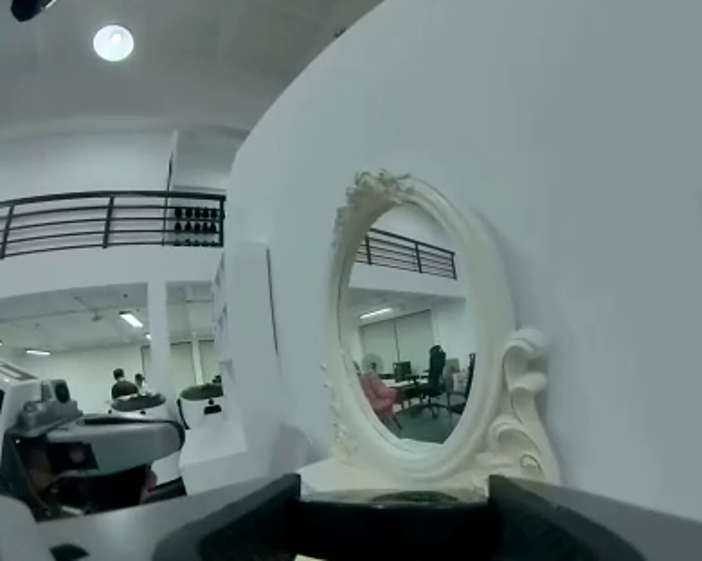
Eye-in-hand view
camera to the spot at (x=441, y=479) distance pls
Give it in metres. It's 0.41 m away.
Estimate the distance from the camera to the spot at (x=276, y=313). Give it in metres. That's 1.47 m.
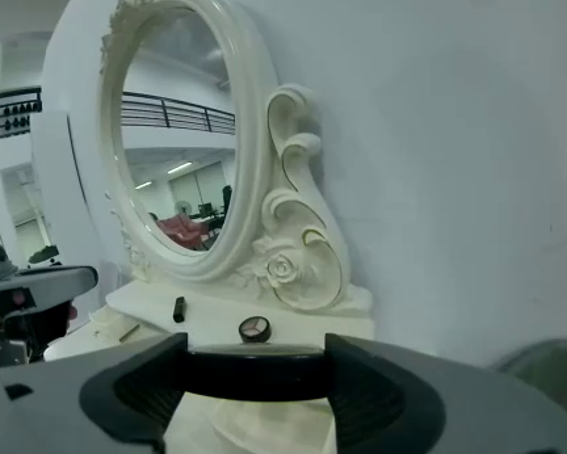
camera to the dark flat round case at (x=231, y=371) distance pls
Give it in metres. It's 0.07 m away.
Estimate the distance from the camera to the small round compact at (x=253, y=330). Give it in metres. That's 0.27 m.
